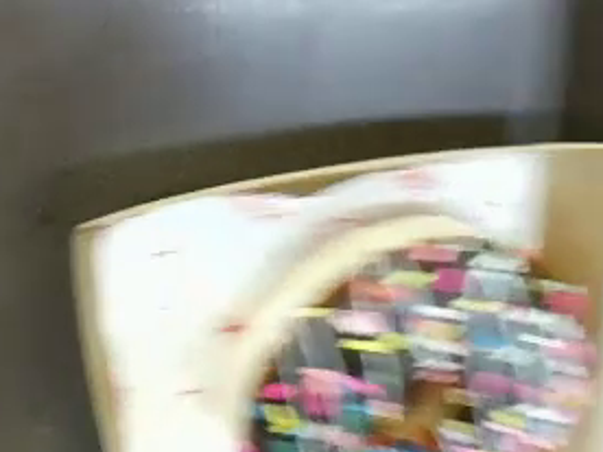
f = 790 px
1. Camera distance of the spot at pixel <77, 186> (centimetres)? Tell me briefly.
19.9 centimeters, roughly.
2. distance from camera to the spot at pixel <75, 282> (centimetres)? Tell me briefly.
Looks like 20.7 centimeters.
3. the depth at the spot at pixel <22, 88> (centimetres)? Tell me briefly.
18.7 centimeters, roughly.
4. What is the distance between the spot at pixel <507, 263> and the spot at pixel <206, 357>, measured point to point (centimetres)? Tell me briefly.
~8.0 centimeters
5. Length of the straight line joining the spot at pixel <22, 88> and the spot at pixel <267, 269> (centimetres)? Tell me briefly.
Somewhere around 7.6 centimeters.
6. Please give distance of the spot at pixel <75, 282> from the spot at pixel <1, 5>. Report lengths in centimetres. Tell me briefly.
7.6 centimeters or so.
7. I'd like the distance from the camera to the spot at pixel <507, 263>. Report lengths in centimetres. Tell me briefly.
The camera is 19.8 centimeters from the spot at pixel <507, 263>.
